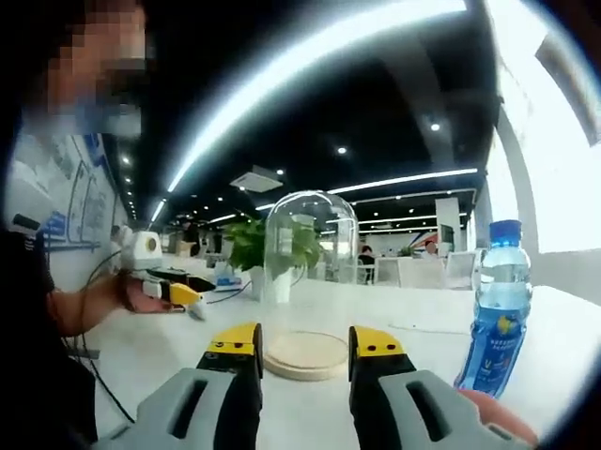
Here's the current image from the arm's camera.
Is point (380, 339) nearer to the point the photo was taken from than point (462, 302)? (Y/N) Y.
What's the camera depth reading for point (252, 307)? 57.2 cm.
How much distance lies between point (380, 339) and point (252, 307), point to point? 56.3 cm.
